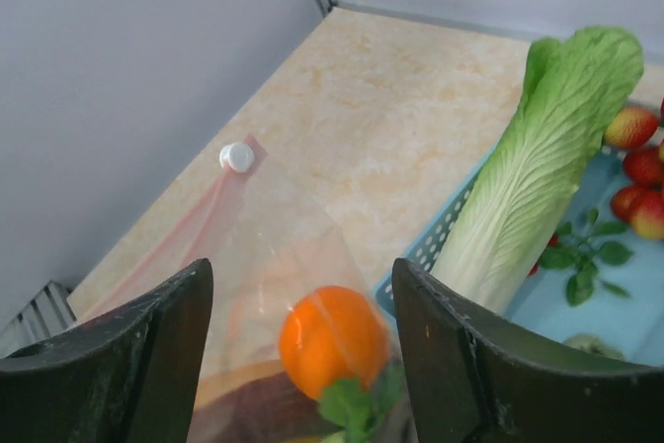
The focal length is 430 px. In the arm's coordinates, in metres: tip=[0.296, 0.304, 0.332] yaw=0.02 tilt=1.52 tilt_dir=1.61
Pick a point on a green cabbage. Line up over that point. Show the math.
Green cabbage: at (583, 74)
Going straight down, the gripper lands at: (445, 426)
Gap right in the picture ≈ 0.177 m
Gap up in the picture ≈ 0.222 m
Picture right, in the arm's axes = (cos(yaw), sin(yaw)) = (cos(0.02), sin(0.02)) = (1.000, 0.020)
Picture up, in the arm's axes = (-sin(yaw), cos(yaw)) = (-0.020, 1.000)
Move = gap right × picture right + gap up × picture up = 0.177 × (1.000, 0.020) + 0.222 × (-0.020, 1.000) = (0.173, 0.226) m
Target = tip + move = (0.296, 0.304) + (0.173, 0.226) = (0.469, 0.530) m
Length of the move = √(0.173² + 0.226²) = 0.285 m
Lined up before the move (within 0.02 m)? 0.285 ≥ 0.02, so no
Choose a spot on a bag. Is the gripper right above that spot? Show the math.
Bag: at (300, 368)
Going straight down, the gripper lands at: (445, 426)
Gap right in the picture ≈ -0.059 m
Gap up in the picture ≈ 0.008 m
Picture right, in the arm's axes = (cos(yaw), sin(yaw)) = (cos(0.02), sin(0.02)) = (1.000, 0.020)
Picture up, in the arm's axes = (-sin(yaw), cos(yaw)) = (-0.020, 1.000)
Move = gap right × picture right + gap up × picture up = -0.059 × (1.000, 0.020) + 0.008 × (-0.020, 1.000) = (-0.059, 0.007) m
Target = tip + move = (0.296, 0.304) + (-0.059, 0.007) = (0.237, 0.311) m
Length of the move = √((-0.059)² + 0.007²) = 0.059 m
Lined up (within 0.02 m)? 0.059 ≥ 0.02, so no
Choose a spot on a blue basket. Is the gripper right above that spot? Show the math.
Blue basket: at (661, 333)
Going straight down, the gripper lands at: (445, 426)
Gap right in the picture ≈ 0.186 m
Gap up in the picture ≈ 0.054 m
Picture right, in the arm's axes = (cos(yaw), sin(yaw)) = (cos(0.02), sin(0.02)) = (1.000, 0.020)
Picture up, in the arm's axes = (-sin(yaw), cos(yaw)) = (-0.020, 1.000)
Move = gap right × picture right + gap up × picture up = 0.186 × (1.000, 0.020) + 0.054 × (-0.020, 1.000) = (0.185, 0.058) m
Target = tip + move = (0.296, 0.304) + (0.185, 0.058) = (0.481, 0.362) m
Length of the move = √(0.185² + 0.058²) = 0.194 m
Lined up (within 0.02 m)? 0.194 ≥ 0.02, so no
